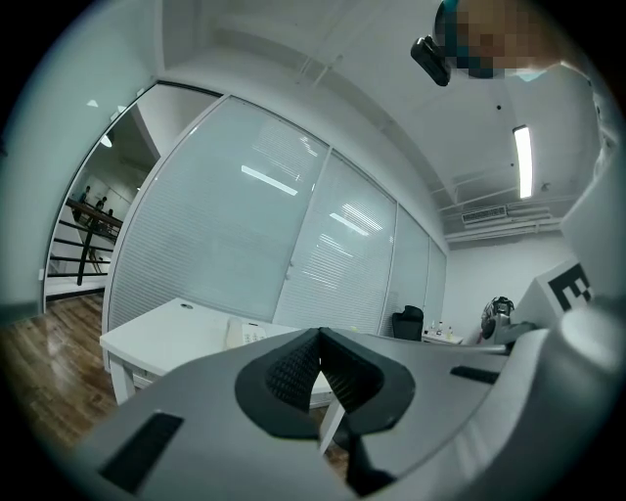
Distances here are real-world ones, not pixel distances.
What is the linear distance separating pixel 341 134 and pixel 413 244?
1633 millimetres

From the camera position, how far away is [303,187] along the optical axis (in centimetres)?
109.1

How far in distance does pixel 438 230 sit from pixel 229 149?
3419 mm

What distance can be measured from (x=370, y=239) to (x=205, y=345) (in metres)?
1.419

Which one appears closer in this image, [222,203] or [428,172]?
[222,203]

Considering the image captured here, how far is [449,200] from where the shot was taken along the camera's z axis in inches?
90.26

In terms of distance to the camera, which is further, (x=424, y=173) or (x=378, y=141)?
(x=424, y=173)

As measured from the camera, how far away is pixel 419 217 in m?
1.959

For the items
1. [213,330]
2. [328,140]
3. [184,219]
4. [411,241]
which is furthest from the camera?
[411,241]

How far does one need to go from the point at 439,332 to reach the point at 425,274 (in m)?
0.865

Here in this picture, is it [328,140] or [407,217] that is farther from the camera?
[407,217]

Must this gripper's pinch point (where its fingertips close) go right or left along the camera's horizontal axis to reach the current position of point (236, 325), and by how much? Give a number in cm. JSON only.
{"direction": "left", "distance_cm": 30.6}

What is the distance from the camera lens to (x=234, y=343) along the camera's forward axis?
1.280 ft

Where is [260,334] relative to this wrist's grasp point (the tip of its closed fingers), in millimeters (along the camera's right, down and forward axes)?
(-222, 273, 407)

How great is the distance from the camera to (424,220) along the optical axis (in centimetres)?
204.4

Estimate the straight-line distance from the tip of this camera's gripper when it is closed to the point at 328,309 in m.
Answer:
1.060

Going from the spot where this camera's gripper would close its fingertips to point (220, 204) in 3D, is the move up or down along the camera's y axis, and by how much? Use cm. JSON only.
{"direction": "up", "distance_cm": 34.8}

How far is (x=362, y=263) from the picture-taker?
1.297 meters

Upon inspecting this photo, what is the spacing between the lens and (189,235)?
27.64 inches

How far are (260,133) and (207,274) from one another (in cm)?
111.1

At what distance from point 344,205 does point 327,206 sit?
194mm

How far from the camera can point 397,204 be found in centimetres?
169.1

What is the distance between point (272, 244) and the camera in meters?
0.946

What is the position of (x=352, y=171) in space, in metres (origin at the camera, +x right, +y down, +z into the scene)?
(0.383, -0.816, 1.378)

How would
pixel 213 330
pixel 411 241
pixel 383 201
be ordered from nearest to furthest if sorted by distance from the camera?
pixel 213 330 < pixel 383 201 < pixel 411 241

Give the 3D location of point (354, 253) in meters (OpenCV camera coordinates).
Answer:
(0.345, 0.023, 1.264)

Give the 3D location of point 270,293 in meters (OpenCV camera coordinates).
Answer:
(-0.288, 0.269, 0.910)
